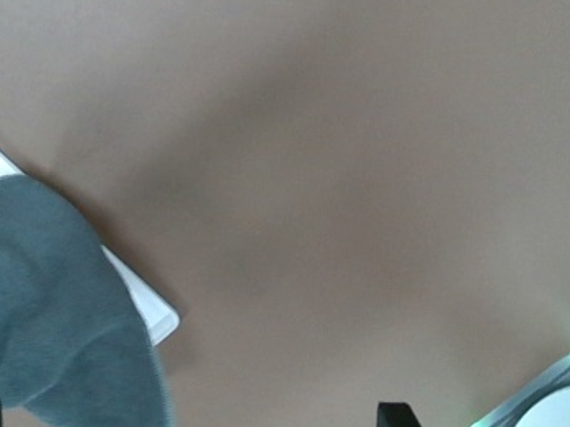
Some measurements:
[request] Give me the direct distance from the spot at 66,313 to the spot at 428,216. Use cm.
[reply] 32.8
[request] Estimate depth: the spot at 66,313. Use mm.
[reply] 435
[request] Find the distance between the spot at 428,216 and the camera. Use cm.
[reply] 58.8
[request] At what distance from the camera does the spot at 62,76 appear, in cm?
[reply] 47.0
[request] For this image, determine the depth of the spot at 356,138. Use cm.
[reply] 54.4
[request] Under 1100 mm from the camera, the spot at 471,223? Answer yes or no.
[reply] Yes.
